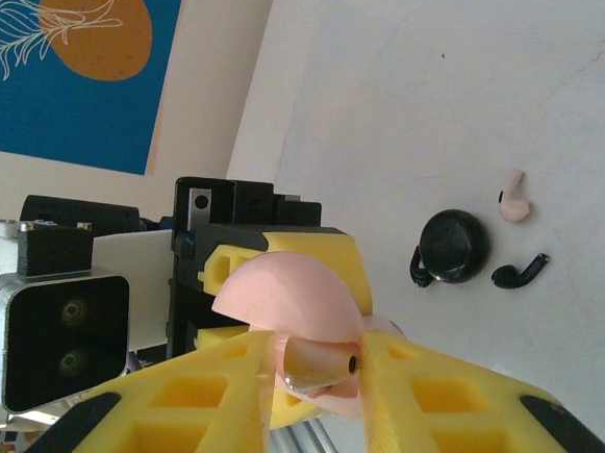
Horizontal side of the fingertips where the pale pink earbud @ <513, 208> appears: right
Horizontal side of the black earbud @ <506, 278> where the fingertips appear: left
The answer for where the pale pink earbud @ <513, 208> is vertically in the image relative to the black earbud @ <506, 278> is up.
